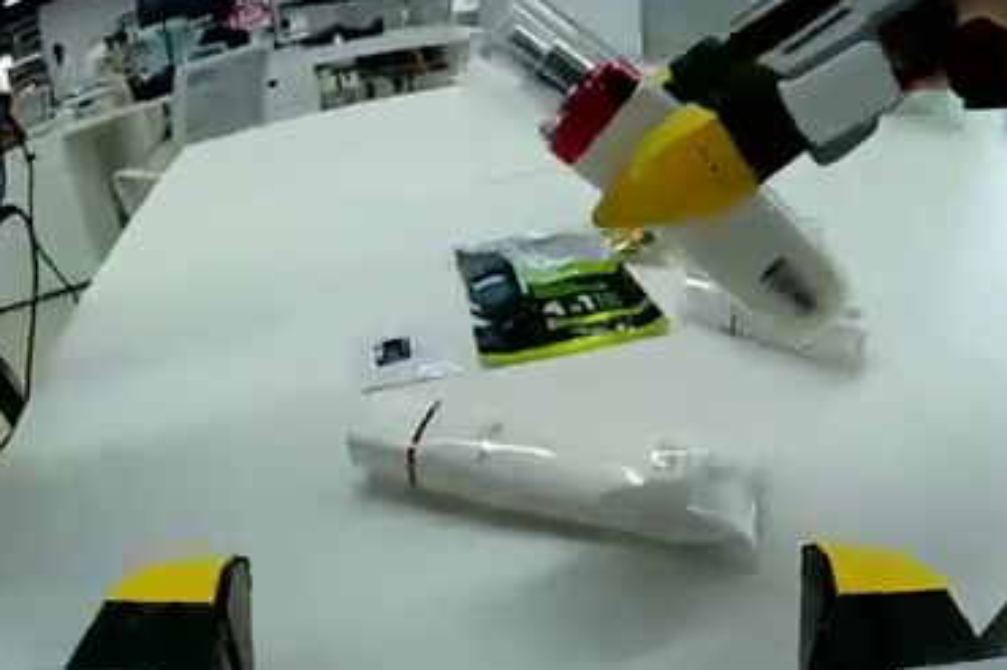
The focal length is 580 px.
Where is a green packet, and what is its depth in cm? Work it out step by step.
Location: (552, 294)
Edges: (474, 309), (631, 276)
Size in pixels = √((631 − 474)² + (309 − 276)²) = 160 px
Real size ≈ 11.1 cm
Depth = focal length × real size ÷ size in pixels = 580 × 11.1 ÷ 160 = 40.2 cm
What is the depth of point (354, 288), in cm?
42.5
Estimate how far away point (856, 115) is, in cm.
13.2
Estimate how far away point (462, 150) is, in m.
0.716
